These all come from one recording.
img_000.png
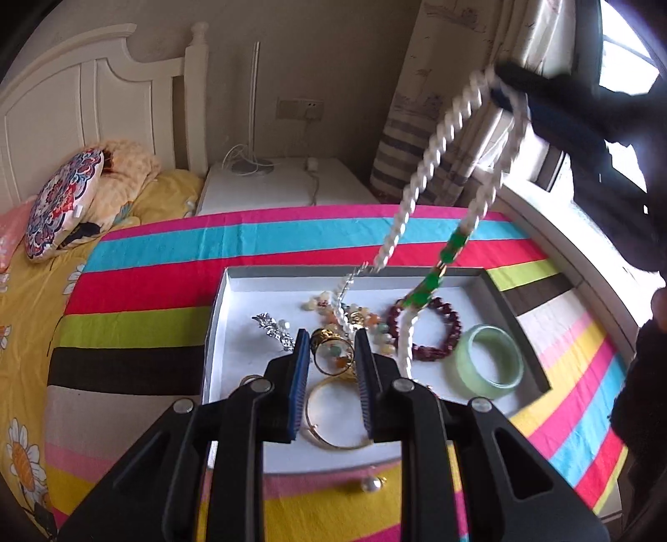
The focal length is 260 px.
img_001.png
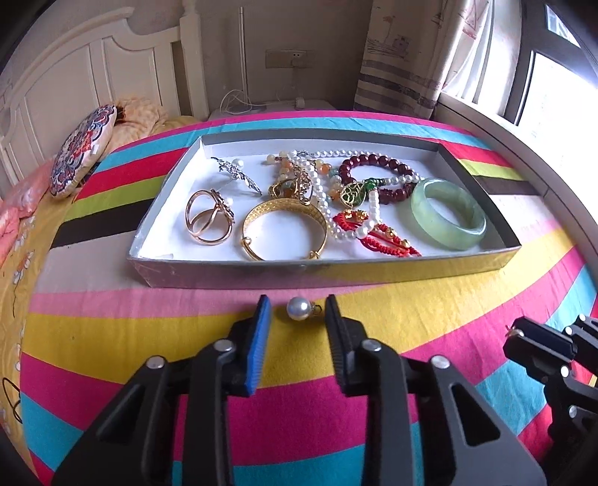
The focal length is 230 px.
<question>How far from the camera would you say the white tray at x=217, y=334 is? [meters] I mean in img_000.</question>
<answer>roughly 0.182 metres</answer>
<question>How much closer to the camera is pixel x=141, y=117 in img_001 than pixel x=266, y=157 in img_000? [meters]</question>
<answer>0.278 metres</answer>
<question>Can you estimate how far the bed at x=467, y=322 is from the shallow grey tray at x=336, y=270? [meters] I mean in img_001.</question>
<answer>roughly 0.104 metres</answer>
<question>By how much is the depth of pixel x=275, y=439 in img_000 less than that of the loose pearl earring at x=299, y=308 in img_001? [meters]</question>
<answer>0.055 metres</answer>
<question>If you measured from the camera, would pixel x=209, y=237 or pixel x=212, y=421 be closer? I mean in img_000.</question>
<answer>pixel x=212, y=421</answer>
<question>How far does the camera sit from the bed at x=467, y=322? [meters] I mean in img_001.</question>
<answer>roughly 0.122 metres</answer>
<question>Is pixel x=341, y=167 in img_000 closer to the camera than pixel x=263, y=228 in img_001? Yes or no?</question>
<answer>no</answer>
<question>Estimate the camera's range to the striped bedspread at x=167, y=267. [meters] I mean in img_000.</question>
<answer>roughly 0.249 metres</answer>
